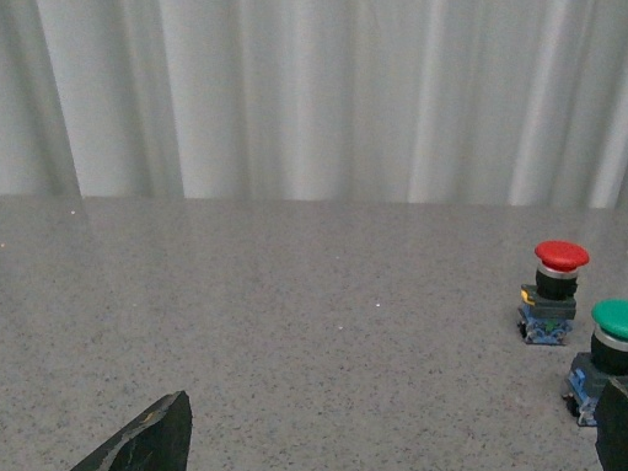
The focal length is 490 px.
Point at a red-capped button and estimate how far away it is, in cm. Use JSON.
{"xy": [563, 256], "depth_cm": 35.1}
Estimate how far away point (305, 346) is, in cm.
38.2
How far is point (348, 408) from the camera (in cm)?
32.1
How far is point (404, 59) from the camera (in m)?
0.610
